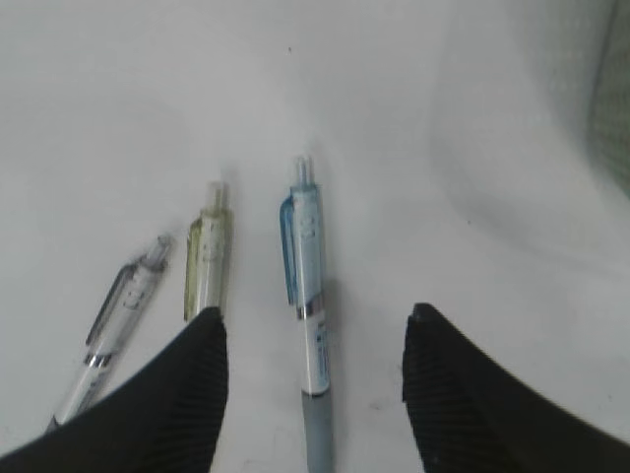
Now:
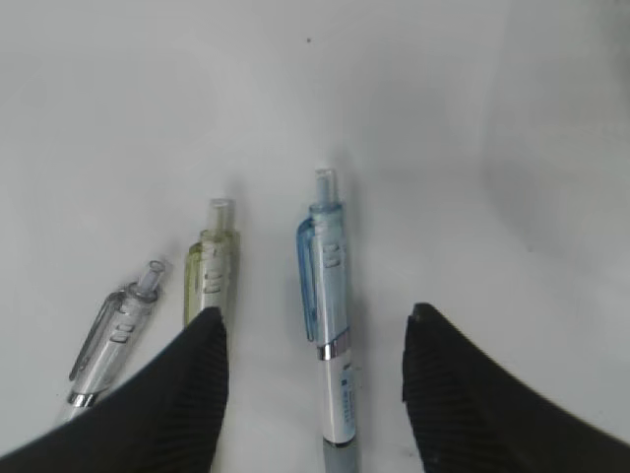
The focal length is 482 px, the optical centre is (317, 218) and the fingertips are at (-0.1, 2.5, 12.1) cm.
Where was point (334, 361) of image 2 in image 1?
[310, 319]
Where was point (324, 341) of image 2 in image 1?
[302, 303]
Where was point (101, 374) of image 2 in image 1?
[114, 338]
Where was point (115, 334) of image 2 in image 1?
[127, 300]
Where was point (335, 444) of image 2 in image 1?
[311, 396]
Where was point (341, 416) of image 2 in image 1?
[316, 369]
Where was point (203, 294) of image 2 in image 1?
[202, 262]
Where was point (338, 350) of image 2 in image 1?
[313, 310]
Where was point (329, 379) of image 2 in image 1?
[306, 336]
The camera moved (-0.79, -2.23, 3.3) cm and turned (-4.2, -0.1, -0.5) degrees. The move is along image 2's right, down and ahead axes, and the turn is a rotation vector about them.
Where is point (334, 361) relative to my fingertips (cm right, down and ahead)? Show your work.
Same point in image 1: (310, 319)
Lens distortion: small
Corrected for the turn = (310, 319) rotated by (4.2, 0.1, 0.5) degrees = (310, 283)
Parallax in y = 283 - 361 = -78 px
Pixels from centre = 283 - 218 = 65 px
Depth = (focal length * move down - pixels from centre * move ahead) / parallax = (482 * (-2.23) - 65 * 3.3) / (-78) = (-1074.86 - 214.5) / (-78) = -1289.36 / (-78) = 16.5 cm
Right of the camera = (x - centre x) * depth / focal length = (334 - 317) * 16.5 / 482 = 0.6 cm
Down from the camera = (y - centre y) * depth / focal length = (361 - 218) * 16.5 / 482 = 4.9 cm
From the fingertips = (right, down, depth) - fingertips = (0.6, 4.9, 16.5) - (-0.1, 2.5, 12.1) = (0.7, 2.4, 4.4) cm
Between the fingers? no
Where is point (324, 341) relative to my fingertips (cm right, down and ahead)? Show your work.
Same point in image 1: (302, 303)
Lens distortion: small
Corrected for the turn = (302, 303) rotated by (4.2, 0.1, 0.5) degrees = (302, 267)
Parallax in y = 267 - 341 = -74 px
Pixels from centre = 267 - 218 = 49 px
Depth = (focal length * move down - pixels from centre * move ahead) / parallax = (482 * (-2.23) - 49 * 3.3) / (-74) = (-1074.86 - 161.7) / (-74) = -1236.56 / (-74) = 16.7 cm
Right of the camera = (x - centre x) * depth / focal length = (324 - 317) * 16.7 / 482 = 0.2 cm
Down from the camera = (y - centre y) * depth / focal length = (341 - 218) * 16.7 / 482 = 4.3 cm
From the fingertips = (right, down, depth) - fingertips = (0.2, 4.3, 16.7) - (-0.1, 2.5, 12.1) = (0.3, 1.8, 4.6) cm
Between the fingers? no
